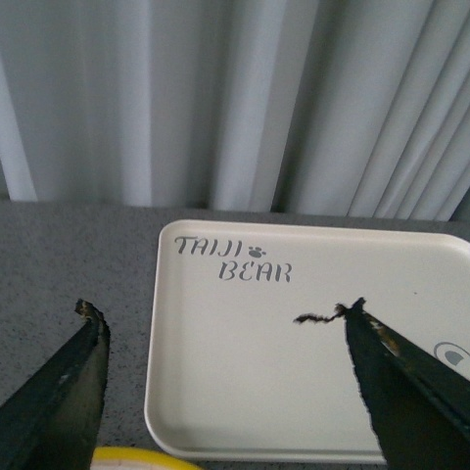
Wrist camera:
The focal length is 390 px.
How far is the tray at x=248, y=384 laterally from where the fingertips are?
Right by 1.7 inches
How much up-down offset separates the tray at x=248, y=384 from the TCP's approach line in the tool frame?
Down by 7.6 inches
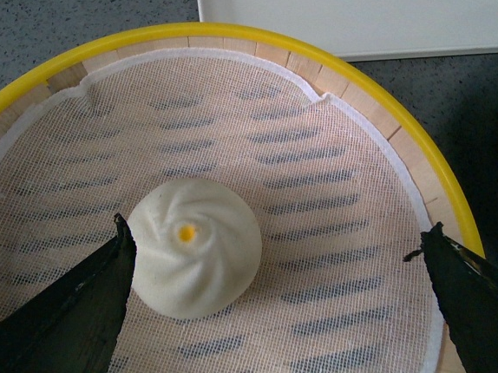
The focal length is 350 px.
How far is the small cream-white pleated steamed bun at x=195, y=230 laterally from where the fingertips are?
Left by 1.1 inches
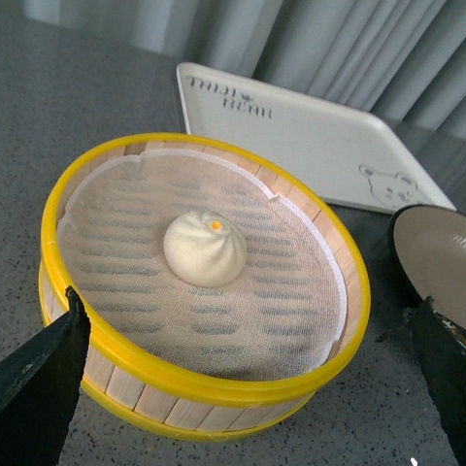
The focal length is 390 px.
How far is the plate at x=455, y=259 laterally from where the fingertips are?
Right by 10.0 inches
